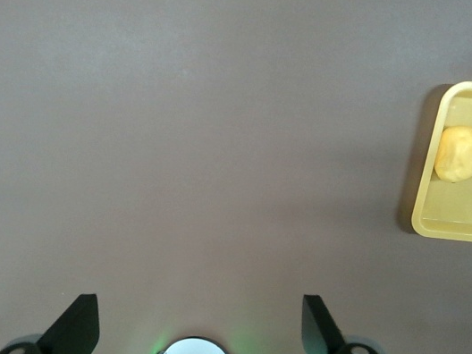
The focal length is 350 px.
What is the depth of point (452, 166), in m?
0.545
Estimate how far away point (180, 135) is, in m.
0.608
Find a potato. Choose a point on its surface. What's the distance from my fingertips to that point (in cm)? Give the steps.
Where the fingertips would meet: pixel (200, 318), depth ≈ 16.4 cm
Potato: pixel (457, 155), depth ≈ 53.9 cm
Forward = object depth − fingertip depth = 53.9 − 16.4 = 37.5 cm
Right of the fingertips ≈ 37.8 cm
Down from the fingertips ≈ -11.2 cm
Total distance = √(forward² + right² + down²) = √(37.5² + 37.8² + (-11.2)²) = 54.4 cm
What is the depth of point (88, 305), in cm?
13.9
